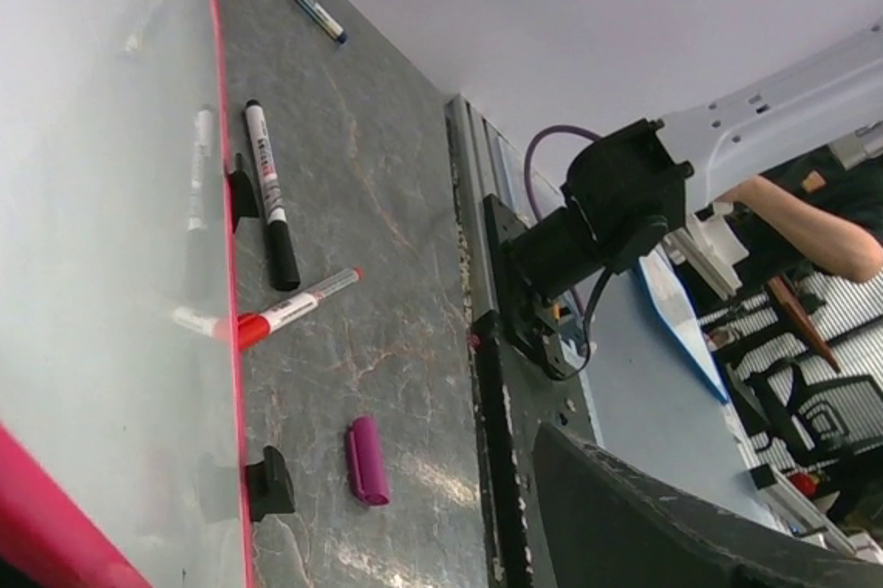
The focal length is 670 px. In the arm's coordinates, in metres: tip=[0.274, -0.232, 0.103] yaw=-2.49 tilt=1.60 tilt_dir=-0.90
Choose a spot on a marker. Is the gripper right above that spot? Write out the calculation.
Marker: at (285, 274)
Going straight down, the gripper lands at: (135, 582)
Gap right in the picture ≈ 0.042 m
Gap up in the picture ≈ 0.169 m
Picture right, in the arm's axes = (cos(yaw), sin(yaw)) = (cos(-2.49), sin(-2.49)) = (-0.795, -0.606)
Picture up, in the arm's axes = (-sin(yaw), cos(yaw)) = (0.606, -0.795)
Move = gap right × picture right + gap up × picture up = 0.042 × (-0.795, -0.606) + 0.169 × (0.606, -0.795) = (0.069, -0.160) m
New position = tip + move = (0.274, -0.232) + (0.069, -0.160) = (0.343, -0.392) m
Length of the move = √(0.069² + (-0.160)²) = 0.174 m
Lined up (within 0.02 m)? 0.174 ≥ 0.02, so no
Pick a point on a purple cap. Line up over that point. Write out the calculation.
Purple cap: at (362, 437)
Going straight down, the gripper lands at: (135, 582)
Gap right in the picture ≈ 0.093 m
Gap up in the picture ≈ 0.094 m
Picture right, in the arm's axes = (cos(yaw), sin(yaw)) = (cos(-2.49), sin(-2.49)) = (-0.795, -0.606)
Picture up, in the arm's axes = (-sin(yaw), cos(yaw)) = (0.606, -0.795)
Move = gap right × picture right + gap up × picture up = 0.093 × (-0.795, -0.606) + 0.094 × (0.606, -0.795) = (-0.017, -0.131) m
New position = tip + move = (0.274, -0.232) + (-0.017, -0.131) = (0.257, -0.363) m
Length of the move = √((-0.017)² + (-0.131)²) = 0.132 m
Lined up already (within 0.02 m)? 0.132 ≥ 0.02, so no
